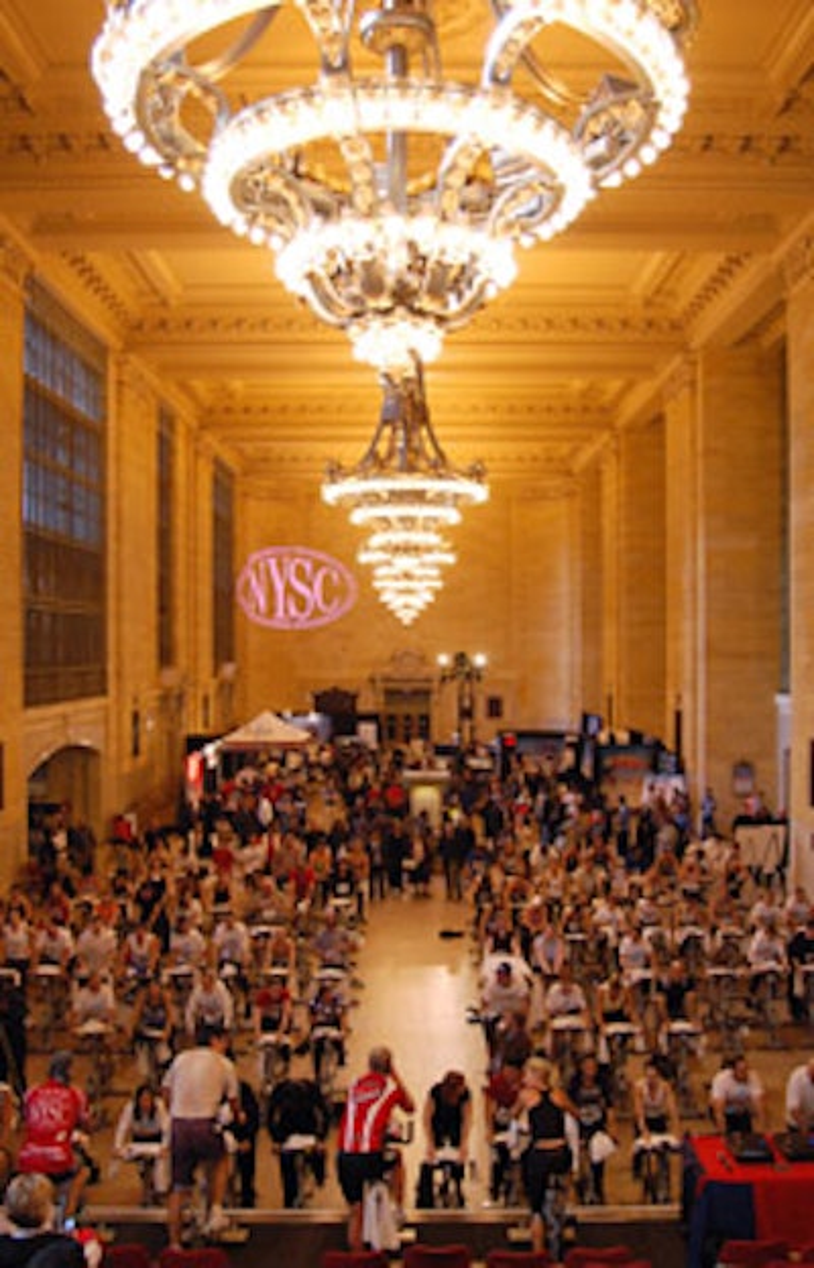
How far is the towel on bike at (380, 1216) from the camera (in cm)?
679.7
